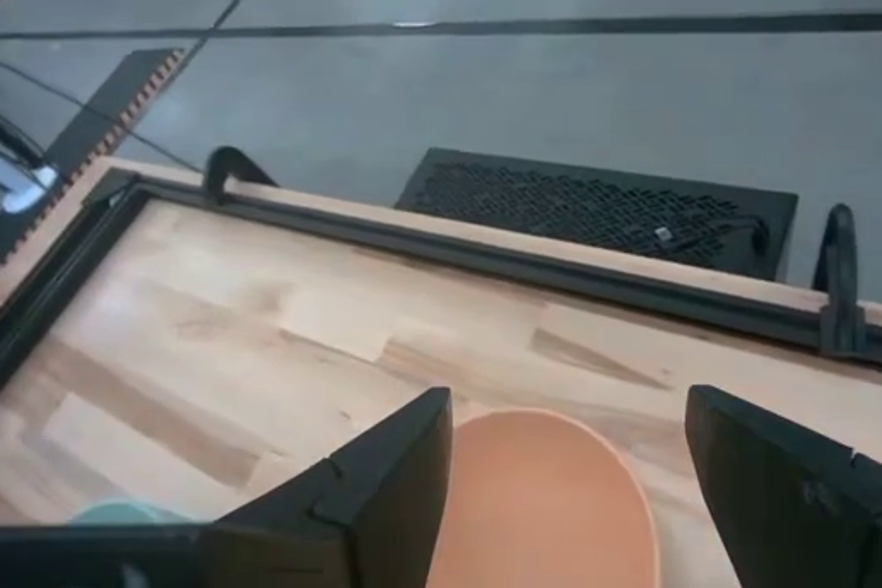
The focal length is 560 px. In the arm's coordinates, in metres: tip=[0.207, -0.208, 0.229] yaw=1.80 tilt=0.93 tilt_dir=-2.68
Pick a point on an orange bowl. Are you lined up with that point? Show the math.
Orange bowl: at (540, 511)
Spot straight below the gripper: (655, 540)
Offset right in the image: about -0.070 m
Offset up in the image: about 0.028 m
Image right, in the arm's axes = (cos(yaw), sin(yaw)) = (cos(1.80), sin(1.80)) = (-0.227, 0.974)
Image up, in the arm's axes = (-sin(yaw), cos(yaw)) = (-0.974, -0.227)
Move = offset right * image right + offset up * image up = -0.070 * (-0.227, 0.974) + 0.028 * (-0.974, -0.227) = (-0.011, -0.075) m
New position = tip + move = (0.207, -0.208) + (-0.011, -0.075) = (0.196, -0.283) m
Length of the move = sqrt((-0.011)^2 + (-0.075)^2) = 0.076 m
Lined up (within 0.02 m)? 0.076 >= 0.02, so no
